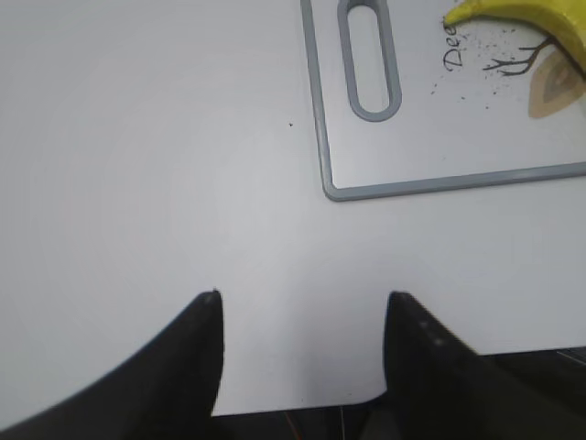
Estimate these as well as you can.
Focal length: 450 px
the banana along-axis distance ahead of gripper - 0.25 metres.
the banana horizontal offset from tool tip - Right by 0.18 metres.
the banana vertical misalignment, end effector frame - Up by 0.09 metres.
